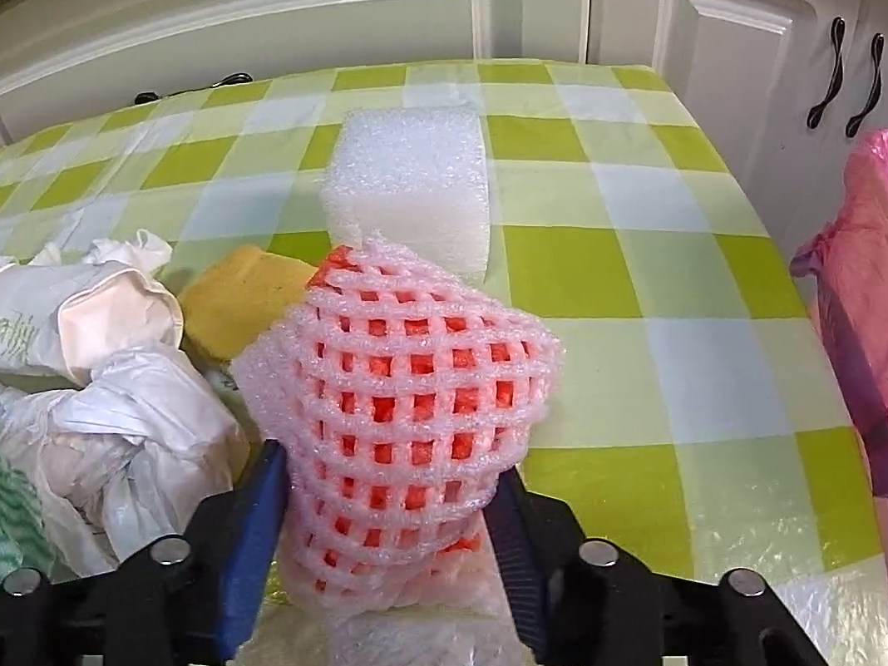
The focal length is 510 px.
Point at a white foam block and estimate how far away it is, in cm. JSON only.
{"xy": [413, 189], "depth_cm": 18.0}
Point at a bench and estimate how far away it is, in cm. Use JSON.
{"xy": [629, 297], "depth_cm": 19.9}
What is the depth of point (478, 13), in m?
0.36
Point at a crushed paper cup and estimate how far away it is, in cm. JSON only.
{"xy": [47, 322], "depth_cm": 13.9}
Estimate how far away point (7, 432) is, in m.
0.12
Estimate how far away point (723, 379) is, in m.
0.17
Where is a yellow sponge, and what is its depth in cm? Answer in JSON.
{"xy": [239, 305], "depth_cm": 18.0}
